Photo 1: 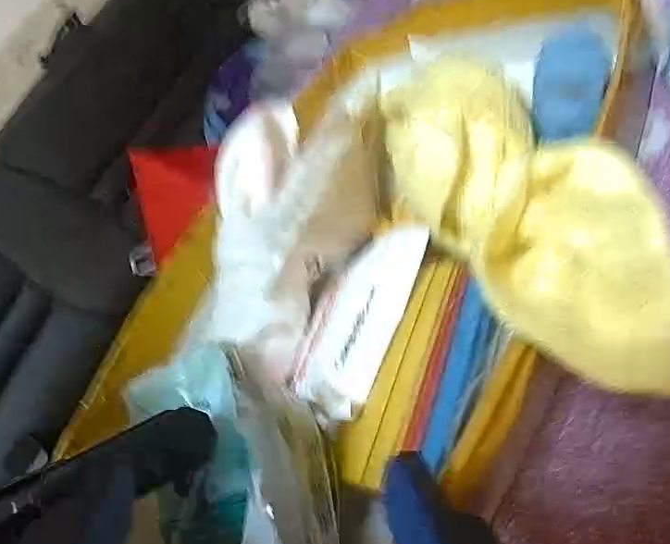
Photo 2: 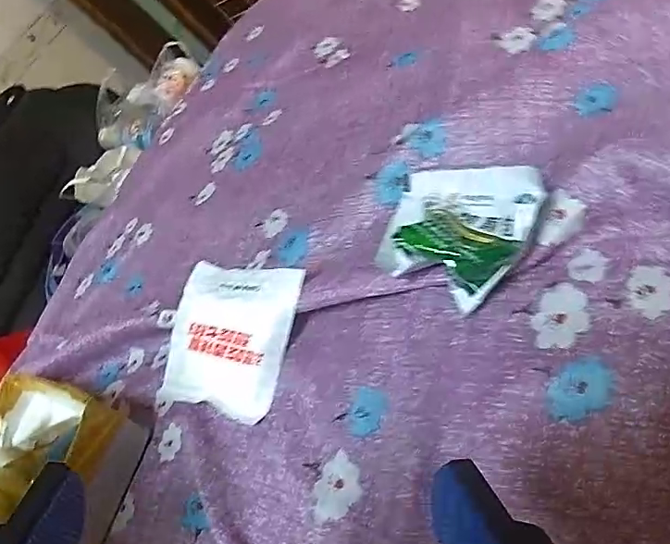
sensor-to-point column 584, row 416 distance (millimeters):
161
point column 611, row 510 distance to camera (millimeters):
138
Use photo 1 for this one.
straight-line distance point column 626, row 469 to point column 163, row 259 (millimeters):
791
